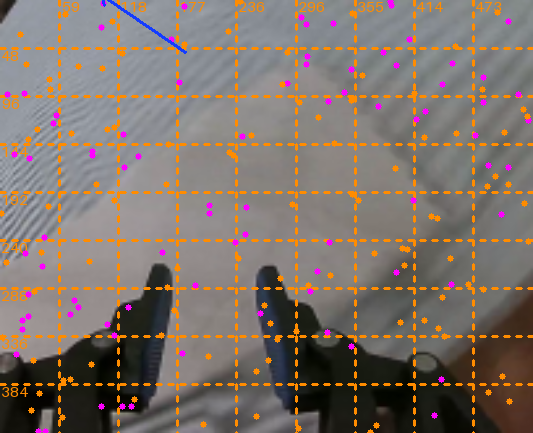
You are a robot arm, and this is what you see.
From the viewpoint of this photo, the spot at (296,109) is 25.4 centimeters away.
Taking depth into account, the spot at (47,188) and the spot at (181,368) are 30.8 centimeters apart.
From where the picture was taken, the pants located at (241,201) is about 25.0 centimeters away.
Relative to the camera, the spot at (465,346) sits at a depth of 17.2 centimeters.
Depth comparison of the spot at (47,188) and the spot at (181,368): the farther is the spot at (47,188).
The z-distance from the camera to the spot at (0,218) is 42.5 centimeters.
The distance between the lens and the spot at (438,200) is 20.1 centimeters.
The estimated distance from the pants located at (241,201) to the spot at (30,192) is 35.1 centimeters.
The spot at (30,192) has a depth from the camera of 39.5 centimeters.
